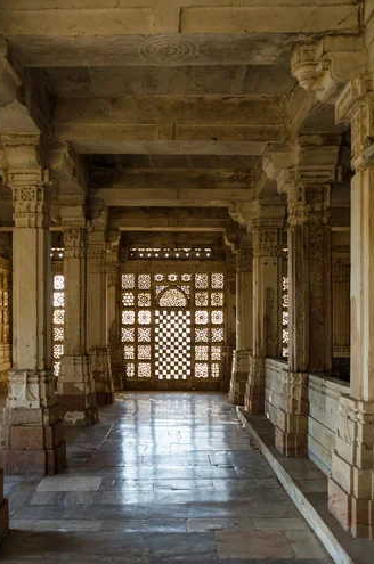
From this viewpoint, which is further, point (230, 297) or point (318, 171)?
point (230, 297)

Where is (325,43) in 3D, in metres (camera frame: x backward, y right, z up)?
(-4.54, 1.07, 1.83)

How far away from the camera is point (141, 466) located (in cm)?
694

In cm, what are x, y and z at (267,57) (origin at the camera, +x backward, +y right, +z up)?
(-500, 68, 191)

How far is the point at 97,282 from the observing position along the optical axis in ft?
40.2

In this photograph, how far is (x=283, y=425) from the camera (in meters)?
6.96

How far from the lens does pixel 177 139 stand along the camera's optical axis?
23.3 feet

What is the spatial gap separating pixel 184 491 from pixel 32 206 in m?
3.66

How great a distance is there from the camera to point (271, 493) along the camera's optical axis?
589cm

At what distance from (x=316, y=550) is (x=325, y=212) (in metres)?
3.98

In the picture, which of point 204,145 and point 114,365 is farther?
point 114,365

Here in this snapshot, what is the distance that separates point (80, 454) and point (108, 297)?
25.9ft

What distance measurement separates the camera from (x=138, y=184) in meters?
9.97

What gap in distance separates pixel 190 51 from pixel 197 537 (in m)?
4.03

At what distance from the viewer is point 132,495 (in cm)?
578

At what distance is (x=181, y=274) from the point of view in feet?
53.1

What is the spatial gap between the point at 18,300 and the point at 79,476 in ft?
7.14

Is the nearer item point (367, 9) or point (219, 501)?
point (367, 9)

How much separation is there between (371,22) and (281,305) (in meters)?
6.07

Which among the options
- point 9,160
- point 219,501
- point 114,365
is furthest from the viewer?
point 114,365

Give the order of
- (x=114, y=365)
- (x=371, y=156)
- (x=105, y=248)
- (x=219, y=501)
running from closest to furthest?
(x=371, y=156), (x=219, y=501), (x=105, y=248), (x=114, y=365)

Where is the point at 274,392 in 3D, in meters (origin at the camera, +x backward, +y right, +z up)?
(-8.74, 1.33, -1.68)

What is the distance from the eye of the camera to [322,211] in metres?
7.01
